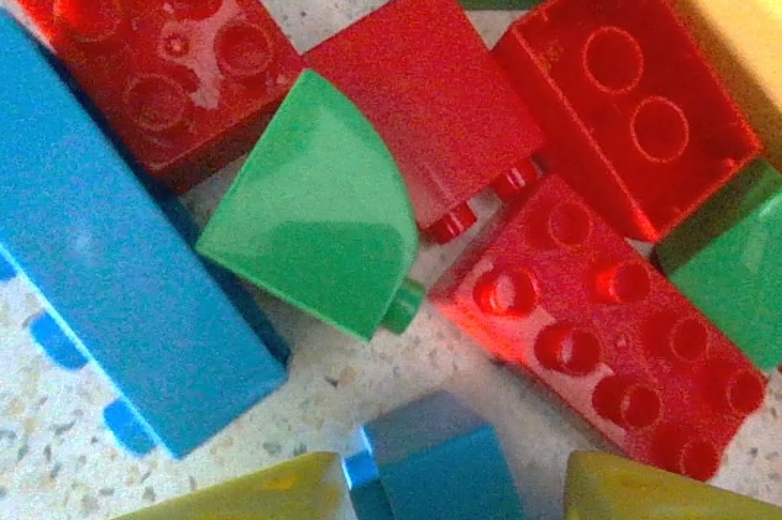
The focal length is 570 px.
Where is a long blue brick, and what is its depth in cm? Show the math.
Pixel: (65, 209)
Opposite edges: (28, 277), (144, 190)
Size in pixels = √((144 - 28)² + (277 - 190)²) = 145 px
Actual size ≈ 1.8 cm
Distance = focal length · actual size / size in pixels = 570 · 1.8 / 145 = 7.1 cm
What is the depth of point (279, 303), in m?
0.11
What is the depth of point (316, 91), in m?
0.09
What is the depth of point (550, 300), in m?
0.10
